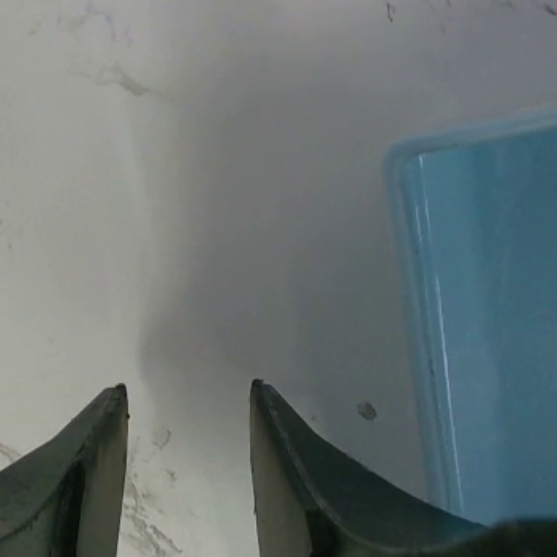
Question: Does the light blue tray at (545, 236) lie closer than 0.18m to the tips of the claw?
Answer: Yes

